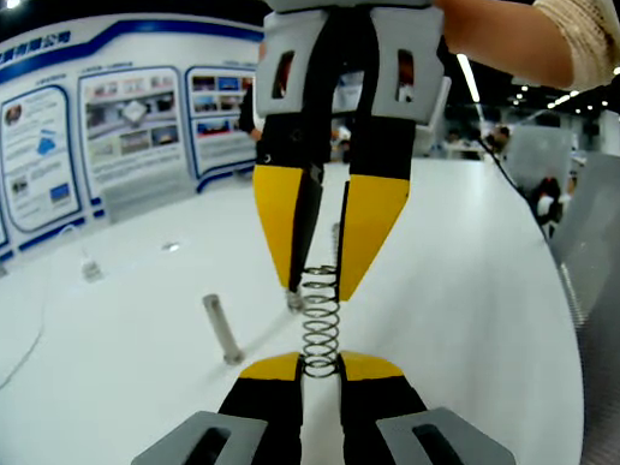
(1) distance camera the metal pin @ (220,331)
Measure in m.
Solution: 0.16 m
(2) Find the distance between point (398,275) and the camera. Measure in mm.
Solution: 265 mm
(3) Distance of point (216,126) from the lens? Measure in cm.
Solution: 217 cm
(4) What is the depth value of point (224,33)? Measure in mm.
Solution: 1936 mm
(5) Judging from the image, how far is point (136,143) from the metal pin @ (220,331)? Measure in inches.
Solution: 84 in
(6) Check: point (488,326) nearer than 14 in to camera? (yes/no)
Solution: yes
